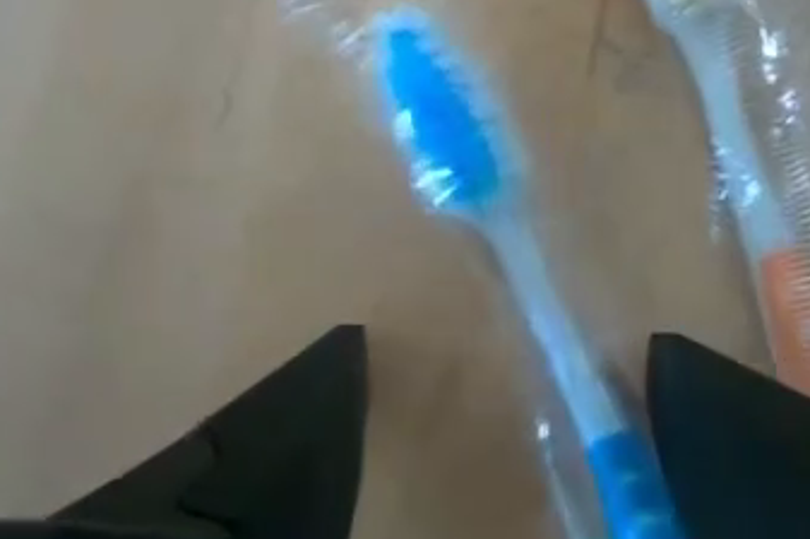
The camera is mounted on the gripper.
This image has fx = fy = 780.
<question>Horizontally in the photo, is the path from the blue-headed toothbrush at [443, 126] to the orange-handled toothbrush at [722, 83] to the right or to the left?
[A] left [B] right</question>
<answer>[B] right</answer>
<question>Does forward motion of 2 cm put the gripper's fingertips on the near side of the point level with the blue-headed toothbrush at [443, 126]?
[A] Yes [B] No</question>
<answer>[B] No</answer>
